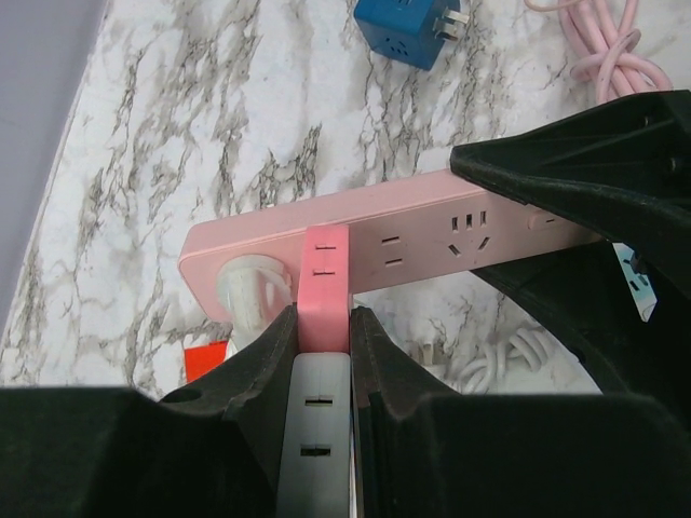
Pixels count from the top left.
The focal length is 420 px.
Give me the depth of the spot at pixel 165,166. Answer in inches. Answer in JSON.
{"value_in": 18.1}
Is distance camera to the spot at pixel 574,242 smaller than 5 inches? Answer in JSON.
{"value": false}
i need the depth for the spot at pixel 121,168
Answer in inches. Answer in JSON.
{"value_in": 19.0}
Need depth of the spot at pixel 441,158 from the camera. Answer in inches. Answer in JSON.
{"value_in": 14.1}
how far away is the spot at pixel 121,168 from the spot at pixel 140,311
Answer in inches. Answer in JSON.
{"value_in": 6.5}
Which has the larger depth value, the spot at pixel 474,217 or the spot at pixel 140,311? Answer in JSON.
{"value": "spot at pixel 140,311"}
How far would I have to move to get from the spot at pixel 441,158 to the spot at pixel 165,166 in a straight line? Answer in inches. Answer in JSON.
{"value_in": 11.7}
